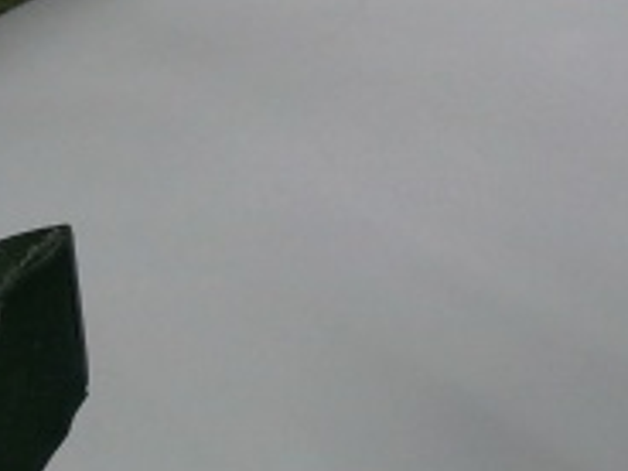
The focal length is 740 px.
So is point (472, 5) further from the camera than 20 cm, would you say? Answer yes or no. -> Yes.
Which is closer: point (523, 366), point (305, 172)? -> point (523, 366)
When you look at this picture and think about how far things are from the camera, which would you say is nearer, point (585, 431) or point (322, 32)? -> point (585, 431)
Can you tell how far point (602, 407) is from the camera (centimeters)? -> 23
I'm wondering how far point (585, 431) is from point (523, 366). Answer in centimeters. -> 3
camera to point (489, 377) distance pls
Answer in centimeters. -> 24
